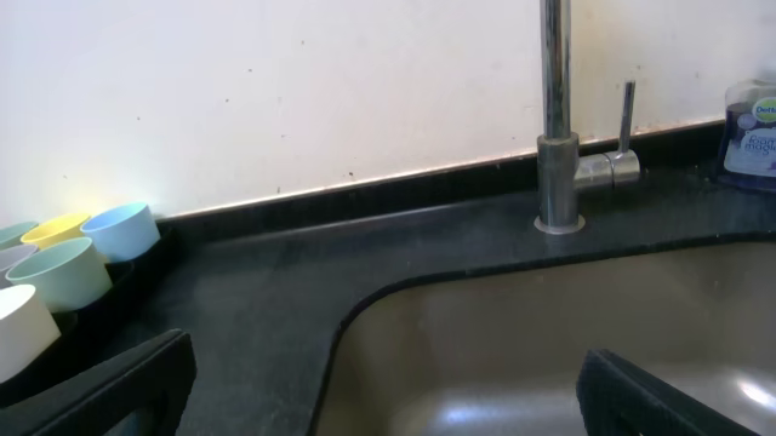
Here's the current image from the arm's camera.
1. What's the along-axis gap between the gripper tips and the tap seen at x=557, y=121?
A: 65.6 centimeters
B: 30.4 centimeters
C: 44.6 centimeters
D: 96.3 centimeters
B: 30.4 centimeters
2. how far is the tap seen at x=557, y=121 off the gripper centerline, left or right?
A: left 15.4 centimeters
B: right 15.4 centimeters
B: right 15.4 centimeters
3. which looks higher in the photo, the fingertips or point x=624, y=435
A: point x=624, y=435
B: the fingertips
B: the fingertips
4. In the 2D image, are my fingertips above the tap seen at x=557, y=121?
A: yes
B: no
B: no
